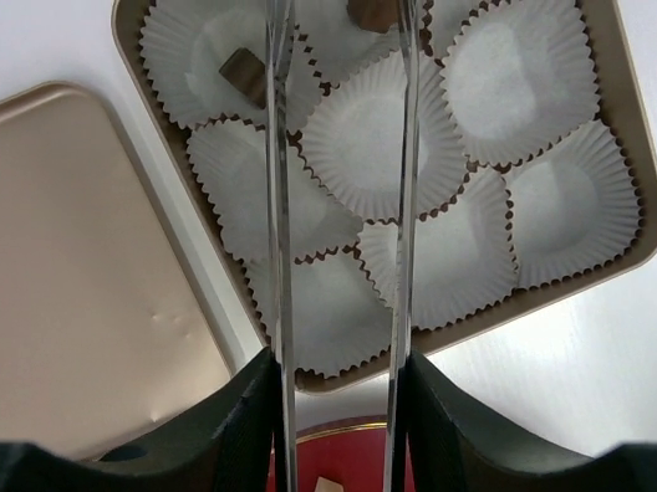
end effector tip to the lid @ (64, 273) distance = 19.0 centimetres
hand lateral shift for the paper cups @ (382, 137) = 2.0 centimetres right
fingers to the paper cups @ (382, 137) forward along the gripper's pointing direction = 13.5 centimetres
